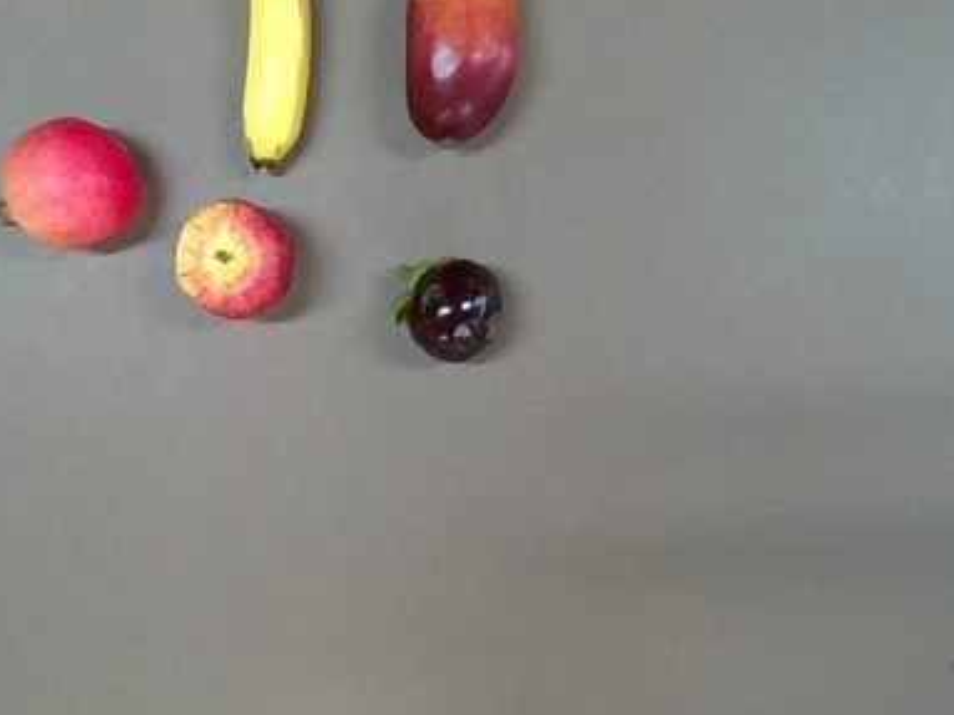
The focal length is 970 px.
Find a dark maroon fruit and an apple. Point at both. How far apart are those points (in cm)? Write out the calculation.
Dark maroon fruit: at (449, 305), depth ≈ 56.3 cm
Apple: at (232, 250), depth ≈ 55.6 cm
Offset across the image ≈ 12.9 cm
Depth offset = 56.3 - 55.6 = 0.7 cm
Straight-line distance = sqrt(offset across the image^2 + depth offset^2) = sqrt(12.9^2 + 0.7^2) = 12.9 cm
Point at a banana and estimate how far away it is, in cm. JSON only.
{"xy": [277, 51], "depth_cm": 55.8}
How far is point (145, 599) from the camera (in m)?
0.66
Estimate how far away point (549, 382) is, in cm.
61.9
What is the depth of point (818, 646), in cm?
63.8
